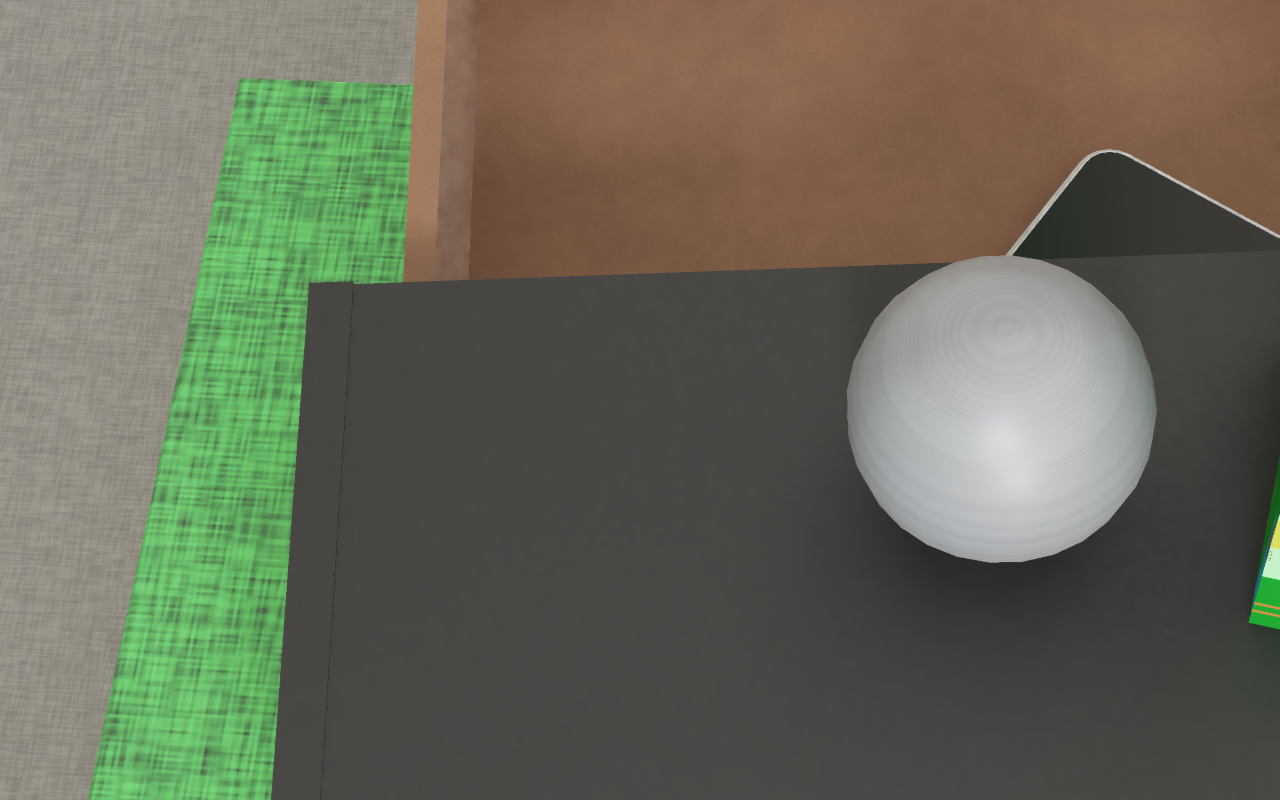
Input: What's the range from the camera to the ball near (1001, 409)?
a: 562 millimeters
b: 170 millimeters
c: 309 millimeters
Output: a
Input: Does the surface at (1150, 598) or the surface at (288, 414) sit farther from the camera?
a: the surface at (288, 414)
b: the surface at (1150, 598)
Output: a
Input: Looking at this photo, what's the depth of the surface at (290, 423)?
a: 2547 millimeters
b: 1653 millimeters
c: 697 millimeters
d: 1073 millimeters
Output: d
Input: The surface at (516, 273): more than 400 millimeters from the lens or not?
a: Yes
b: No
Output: a
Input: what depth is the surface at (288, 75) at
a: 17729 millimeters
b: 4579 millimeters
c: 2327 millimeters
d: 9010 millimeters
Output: c
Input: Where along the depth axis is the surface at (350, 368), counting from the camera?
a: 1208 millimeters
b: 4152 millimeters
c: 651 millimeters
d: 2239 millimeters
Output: c
